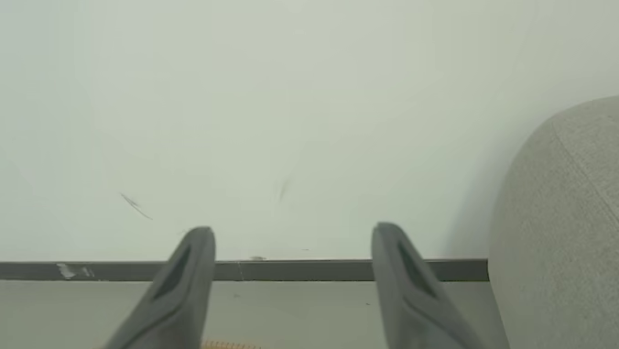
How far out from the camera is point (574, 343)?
0.341 m

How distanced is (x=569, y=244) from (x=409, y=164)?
270 mm

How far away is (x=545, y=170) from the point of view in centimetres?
44.9

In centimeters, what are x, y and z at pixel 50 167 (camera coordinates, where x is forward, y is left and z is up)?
(68.8, 41.0, 1.3)

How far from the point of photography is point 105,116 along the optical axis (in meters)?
0.631

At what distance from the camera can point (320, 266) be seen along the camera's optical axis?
748 mm

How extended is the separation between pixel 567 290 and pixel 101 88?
1.917ft

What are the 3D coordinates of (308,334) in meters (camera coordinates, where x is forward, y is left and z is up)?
(0.677, 0.000, -0.247)

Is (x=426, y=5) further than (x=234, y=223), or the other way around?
(x=234, y=223)

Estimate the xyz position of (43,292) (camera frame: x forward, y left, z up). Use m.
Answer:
(0.812, 0.513, -0.227)

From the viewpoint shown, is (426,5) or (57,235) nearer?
(426,5)

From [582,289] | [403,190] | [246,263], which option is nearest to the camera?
[582,289]

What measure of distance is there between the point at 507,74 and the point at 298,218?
1.109ft

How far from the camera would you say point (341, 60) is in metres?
0.559

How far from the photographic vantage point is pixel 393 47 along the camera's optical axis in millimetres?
545

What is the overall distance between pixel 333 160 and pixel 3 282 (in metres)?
0.729

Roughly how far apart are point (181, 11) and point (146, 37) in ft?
0.191

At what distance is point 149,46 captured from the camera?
0.570m

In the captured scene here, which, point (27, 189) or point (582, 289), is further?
point (27, 189)

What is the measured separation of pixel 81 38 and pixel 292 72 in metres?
0.274

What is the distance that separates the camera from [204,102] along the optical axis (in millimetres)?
604

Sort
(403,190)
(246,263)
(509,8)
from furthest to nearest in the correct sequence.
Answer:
(246,263) > (403,190) > (509,8)

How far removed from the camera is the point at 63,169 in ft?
2.257
